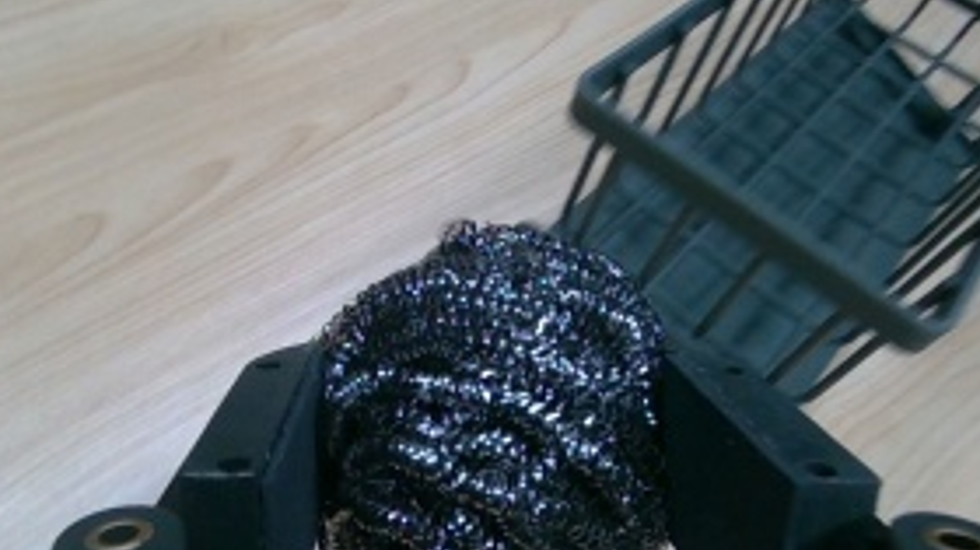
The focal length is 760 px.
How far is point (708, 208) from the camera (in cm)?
15.8
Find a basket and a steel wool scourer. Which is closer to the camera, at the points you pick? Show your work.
Basket: at (831, 148), depth ≈ 29.5 cm
Steel wool scourer: at (491, 439), depth ≈ 8.8 cm
Depths: 8.8 < 29.5
Closer to the camera: steel wool scourer
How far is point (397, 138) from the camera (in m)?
0.295
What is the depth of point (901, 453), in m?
0.254
